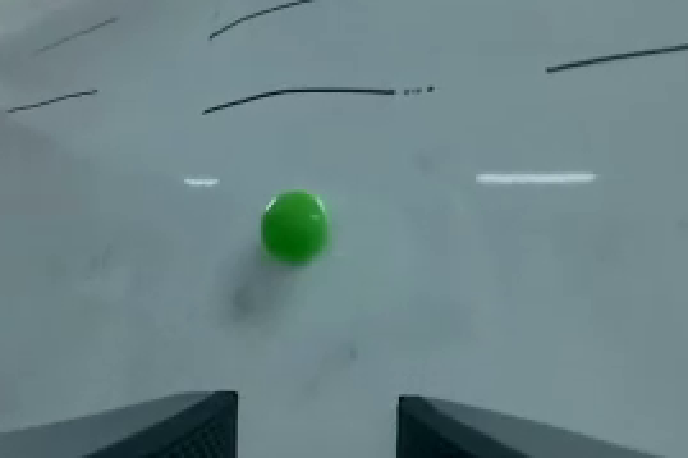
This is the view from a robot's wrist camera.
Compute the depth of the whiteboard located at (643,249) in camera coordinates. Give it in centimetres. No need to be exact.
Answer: around 11 cm
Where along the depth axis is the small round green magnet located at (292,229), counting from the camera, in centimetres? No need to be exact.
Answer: around 14 cm
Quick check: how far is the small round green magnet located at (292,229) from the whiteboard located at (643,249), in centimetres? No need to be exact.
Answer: around 12 cm
